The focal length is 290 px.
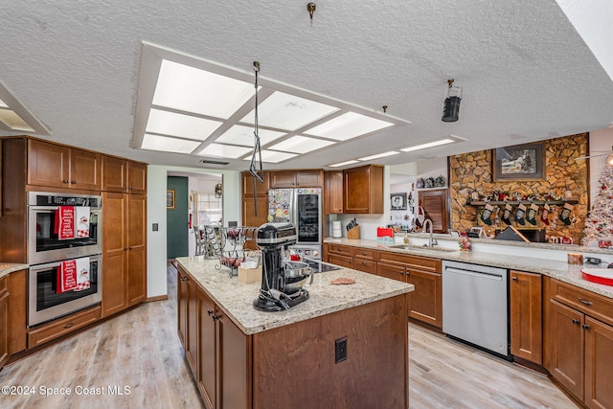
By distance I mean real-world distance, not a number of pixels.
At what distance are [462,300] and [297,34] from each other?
278cm

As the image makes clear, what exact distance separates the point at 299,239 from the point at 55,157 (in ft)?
10.5

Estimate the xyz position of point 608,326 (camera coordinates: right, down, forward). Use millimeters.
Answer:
(1780, 717, 1698)

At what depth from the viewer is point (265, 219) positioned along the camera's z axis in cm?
482

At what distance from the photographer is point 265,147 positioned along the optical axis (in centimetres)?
309

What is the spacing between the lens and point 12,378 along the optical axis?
2.28 meters

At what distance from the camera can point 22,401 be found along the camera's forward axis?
6.59ft

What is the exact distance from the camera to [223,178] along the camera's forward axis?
479 centimetres

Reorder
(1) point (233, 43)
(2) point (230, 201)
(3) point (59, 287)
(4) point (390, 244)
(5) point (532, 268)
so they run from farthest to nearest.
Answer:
(2) point (230, 201) → (4) point (390, 244) → (3) point (59, 287) → (5) point (532, 268) → (1) point (233, 43)

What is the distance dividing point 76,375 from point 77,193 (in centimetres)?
174

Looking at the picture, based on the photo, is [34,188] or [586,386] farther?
[34,188]

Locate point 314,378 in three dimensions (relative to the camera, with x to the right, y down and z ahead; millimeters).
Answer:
(38, 822, 1359)

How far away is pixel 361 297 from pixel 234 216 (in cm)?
361

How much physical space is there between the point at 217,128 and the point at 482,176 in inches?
239

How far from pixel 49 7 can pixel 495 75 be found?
186 centimetres

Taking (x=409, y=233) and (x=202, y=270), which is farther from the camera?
(x=409, y=233)

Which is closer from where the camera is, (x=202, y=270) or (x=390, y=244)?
(x=202, y=270)

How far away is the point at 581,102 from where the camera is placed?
1.82 m

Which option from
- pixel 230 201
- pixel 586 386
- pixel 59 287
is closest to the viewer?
pixel 586 386

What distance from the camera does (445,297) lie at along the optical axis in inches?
116

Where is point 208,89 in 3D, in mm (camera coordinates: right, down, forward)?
(-557, -652, 1637)

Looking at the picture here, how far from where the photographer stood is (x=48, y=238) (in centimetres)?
276

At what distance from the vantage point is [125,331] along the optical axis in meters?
3.16
